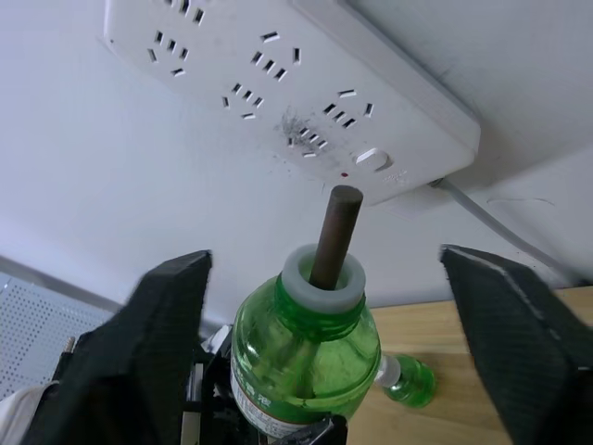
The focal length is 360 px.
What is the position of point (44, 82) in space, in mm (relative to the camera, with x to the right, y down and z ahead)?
(-218, -122, 311)

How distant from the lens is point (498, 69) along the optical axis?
174mm

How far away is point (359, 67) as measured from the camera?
0.165 m

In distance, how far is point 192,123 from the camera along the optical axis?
0.963 feet

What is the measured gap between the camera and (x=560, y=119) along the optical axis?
0.187 meters

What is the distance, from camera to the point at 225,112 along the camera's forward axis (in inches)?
8.59

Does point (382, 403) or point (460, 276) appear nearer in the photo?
point (460, 276)

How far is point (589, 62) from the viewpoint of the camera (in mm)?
162

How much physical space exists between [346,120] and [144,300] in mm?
155

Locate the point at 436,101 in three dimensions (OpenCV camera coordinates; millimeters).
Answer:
(70, -60, 178)

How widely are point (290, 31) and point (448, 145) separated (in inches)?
3.97

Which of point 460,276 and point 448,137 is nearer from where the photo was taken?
point 460,276

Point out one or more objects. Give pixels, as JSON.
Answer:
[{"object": "brown wick", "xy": [334, 232]}]

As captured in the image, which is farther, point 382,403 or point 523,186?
point 382,403

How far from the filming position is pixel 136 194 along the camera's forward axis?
44.7 cm

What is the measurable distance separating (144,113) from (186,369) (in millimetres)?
277

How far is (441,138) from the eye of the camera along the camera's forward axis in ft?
0.626

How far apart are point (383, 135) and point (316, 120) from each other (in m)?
0.038
